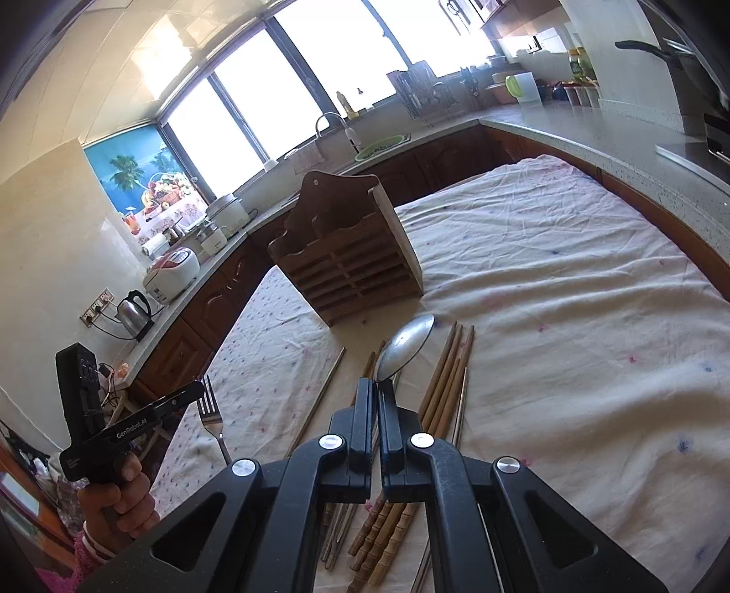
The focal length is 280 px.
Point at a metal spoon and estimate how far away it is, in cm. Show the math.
Position in the image: (407, 342)
Endpoints: (393, 336), (414, 357)
Size in the image = √((414 − 393)² + (357 − 336)²) = 30 px
True size ≈ 1.3 cm
Depth = focal length × true size ÷ size in the image = 280 × 1.3 ÷ 30 = 12.1 cm
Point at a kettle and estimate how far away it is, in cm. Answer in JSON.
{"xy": [135, 313], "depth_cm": 105.7}
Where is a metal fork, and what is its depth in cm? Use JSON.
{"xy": [211, 406], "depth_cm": 24.2}
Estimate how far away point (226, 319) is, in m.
1.266
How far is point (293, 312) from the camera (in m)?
0.470
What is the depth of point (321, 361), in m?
0.332
